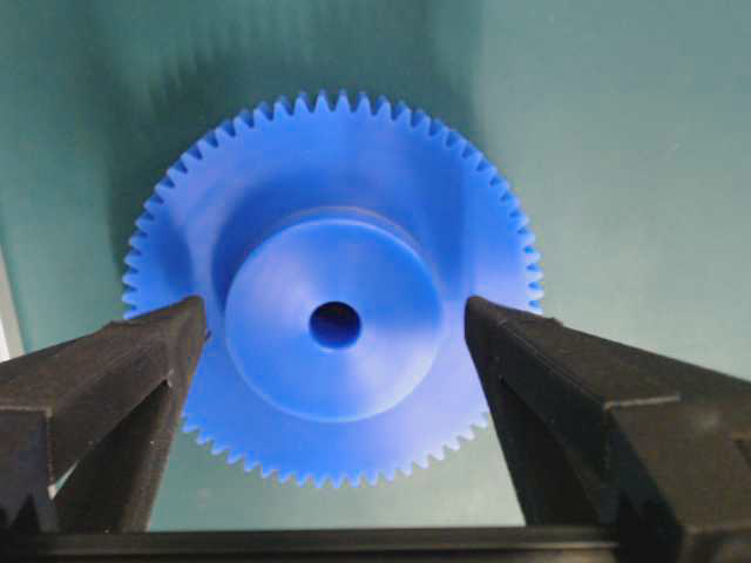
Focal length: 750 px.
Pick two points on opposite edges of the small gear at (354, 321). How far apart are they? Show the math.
Actual span ≈ 9.9 cm
Edge pixels: (245, 112), (427, 461)
Apparent span = √((427 − 245)² + (461 − 112)²) = 394 px
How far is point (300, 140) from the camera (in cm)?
17.0
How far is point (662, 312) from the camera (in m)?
0.201
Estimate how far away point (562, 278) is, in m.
0.198
